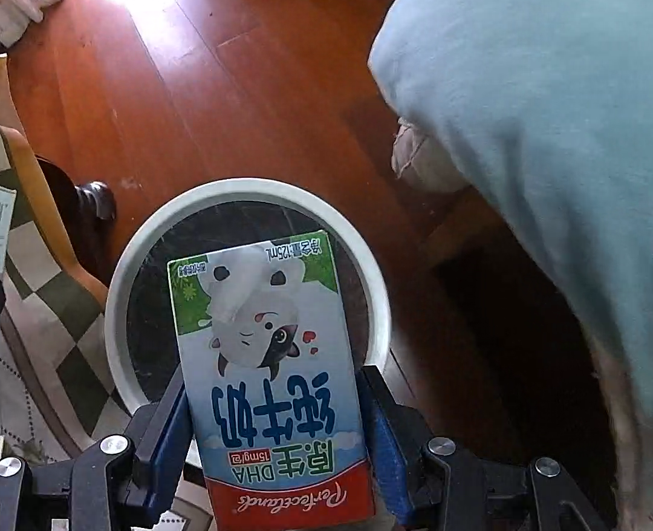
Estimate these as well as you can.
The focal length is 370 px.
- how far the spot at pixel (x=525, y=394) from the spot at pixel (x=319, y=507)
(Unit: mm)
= 560
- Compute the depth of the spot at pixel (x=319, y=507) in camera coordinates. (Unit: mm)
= 89
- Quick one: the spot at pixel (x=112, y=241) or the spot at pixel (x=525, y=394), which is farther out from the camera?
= spot at pixel (x=112, y=241)
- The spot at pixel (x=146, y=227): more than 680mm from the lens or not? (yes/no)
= No.
